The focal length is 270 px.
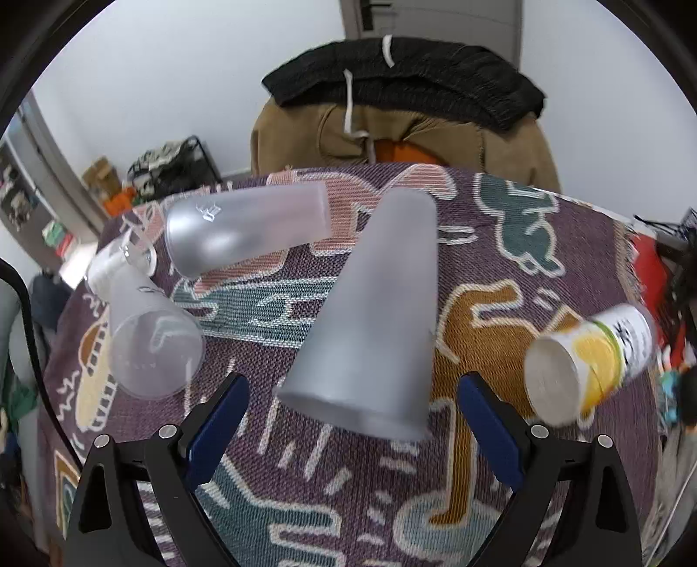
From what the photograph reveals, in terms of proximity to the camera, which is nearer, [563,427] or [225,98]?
[563,427]

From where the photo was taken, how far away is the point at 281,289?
0.780ft

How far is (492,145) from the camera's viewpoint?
0.991 feet

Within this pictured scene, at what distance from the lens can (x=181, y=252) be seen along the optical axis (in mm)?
203

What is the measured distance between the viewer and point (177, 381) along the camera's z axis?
0.630 ft

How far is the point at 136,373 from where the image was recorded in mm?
151

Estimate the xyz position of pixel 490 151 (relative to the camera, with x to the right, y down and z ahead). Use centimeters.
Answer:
(20.0, -21.7, 31.0)

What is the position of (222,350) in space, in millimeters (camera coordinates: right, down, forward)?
(-114, 44, 212)

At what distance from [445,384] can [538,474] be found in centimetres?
13.3

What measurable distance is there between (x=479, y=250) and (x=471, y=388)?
0.18 metres

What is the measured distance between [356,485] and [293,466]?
45 mm

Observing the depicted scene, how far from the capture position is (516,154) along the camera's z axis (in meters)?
0.29

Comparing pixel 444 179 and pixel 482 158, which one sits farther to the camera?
pixel 482 158

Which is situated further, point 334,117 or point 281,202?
point 334,117

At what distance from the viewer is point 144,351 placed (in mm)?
154

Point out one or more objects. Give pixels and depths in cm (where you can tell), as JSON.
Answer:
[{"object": "frosted cup", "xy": [374, 322], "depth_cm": 12.8}, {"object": "clear bottle", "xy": [109, 266]}, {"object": "yellow can", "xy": [587, 366]}]

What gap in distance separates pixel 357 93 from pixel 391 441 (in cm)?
48.5

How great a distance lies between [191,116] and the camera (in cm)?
118.2
